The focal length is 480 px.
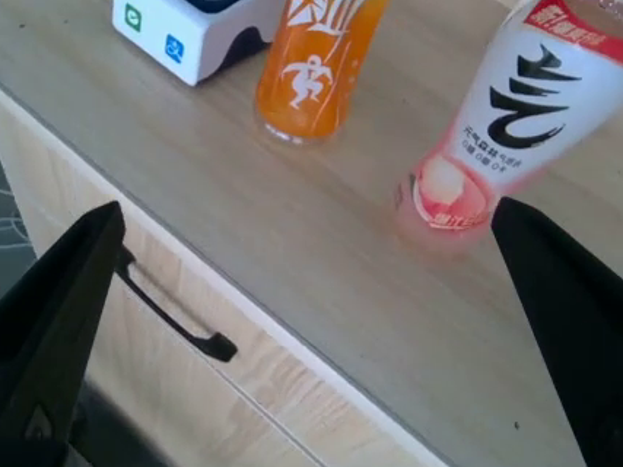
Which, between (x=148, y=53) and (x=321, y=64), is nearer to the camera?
(x=321, y=64)

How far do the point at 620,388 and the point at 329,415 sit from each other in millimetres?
269

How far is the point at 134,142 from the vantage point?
1.129 ft

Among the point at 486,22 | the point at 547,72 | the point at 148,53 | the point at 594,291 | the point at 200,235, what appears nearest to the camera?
the point at 594,291

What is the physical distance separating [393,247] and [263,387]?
150 millimetres

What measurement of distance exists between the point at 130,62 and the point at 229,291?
21.3 cm

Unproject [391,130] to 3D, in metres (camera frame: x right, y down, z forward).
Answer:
(0.067, -0.087, 0.416)

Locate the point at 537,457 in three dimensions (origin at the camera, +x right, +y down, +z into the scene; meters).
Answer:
(0.138, 0.138, 0.306)

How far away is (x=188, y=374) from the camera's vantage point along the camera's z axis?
1.624 ft

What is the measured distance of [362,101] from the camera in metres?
0.425

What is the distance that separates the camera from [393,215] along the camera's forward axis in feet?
1.212

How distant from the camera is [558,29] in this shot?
208mm

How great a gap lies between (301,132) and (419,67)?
188 mm

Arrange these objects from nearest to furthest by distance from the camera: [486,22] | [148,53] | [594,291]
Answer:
[594,291] < [148,53] < [486,22]

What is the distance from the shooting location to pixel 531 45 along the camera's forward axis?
8.38 inches

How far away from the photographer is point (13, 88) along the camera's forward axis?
0.341 metres

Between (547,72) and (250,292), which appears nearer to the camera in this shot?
(547,72)

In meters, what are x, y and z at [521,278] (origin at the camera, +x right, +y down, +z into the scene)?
(0.049, 0.011, 0.118)

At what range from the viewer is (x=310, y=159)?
0.377 m

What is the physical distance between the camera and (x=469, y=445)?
0.297 meters

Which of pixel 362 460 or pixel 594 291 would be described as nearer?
pixel 594 291

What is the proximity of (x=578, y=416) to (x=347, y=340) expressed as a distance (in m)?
0.217

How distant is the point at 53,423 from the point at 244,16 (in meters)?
0.348
